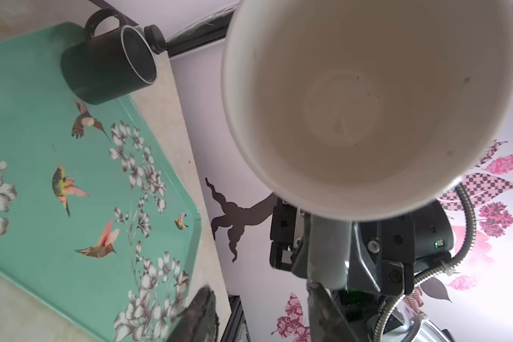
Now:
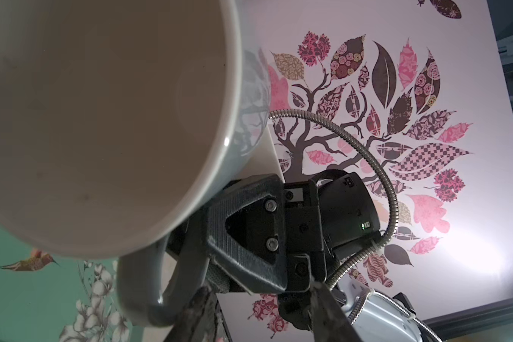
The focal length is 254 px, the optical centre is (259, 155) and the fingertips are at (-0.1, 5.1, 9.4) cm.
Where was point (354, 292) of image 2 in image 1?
[408, 316]
